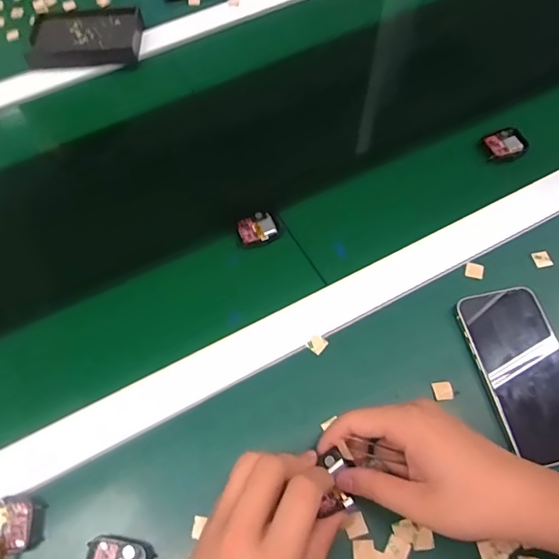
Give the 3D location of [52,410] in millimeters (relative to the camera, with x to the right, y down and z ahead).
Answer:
(-227, 132, 436)

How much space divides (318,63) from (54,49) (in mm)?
553

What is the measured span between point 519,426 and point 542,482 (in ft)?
0.289

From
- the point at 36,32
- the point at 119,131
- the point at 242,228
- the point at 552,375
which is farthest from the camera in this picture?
the point at 119,131

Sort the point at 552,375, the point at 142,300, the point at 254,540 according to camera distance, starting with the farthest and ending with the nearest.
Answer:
the point at 142,300, the point at 552,375, the point at 254,540

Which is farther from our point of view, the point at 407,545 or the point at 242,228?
the point at 242,228

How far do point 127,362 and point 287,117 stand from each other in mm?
736

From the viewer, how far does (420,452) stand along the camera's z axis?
0.907 feet

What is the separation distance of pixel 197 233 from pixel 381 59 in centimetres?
46.3

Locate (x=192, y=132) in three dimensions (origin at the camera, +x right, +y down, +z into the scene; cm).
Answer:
(-13.7, -22.9, 71.5)

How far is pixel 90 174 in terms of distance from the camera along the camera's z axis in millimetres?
678

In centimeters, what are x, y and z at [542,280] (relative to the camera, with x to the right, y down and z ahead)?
(24.3, 0.2, 42.0)

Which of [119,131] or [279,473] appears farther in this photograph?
[119,131]

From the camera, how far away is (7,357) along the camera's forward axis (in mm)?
421

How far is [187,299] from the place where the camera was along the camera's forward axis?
0.557m

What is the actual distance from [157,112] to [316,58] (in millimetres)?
423

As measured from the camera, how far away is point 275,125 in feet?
3.471

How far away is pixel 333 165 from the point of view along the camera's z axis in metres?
1.067

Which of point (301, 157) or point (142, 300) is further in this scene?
point (301, 157)

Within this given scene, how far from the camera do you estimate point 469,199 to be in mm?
677

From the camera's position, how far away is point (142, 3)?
2.130 ft

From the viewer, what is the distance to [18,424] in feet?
1.339

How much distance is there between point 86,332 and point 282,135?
0.743 metres
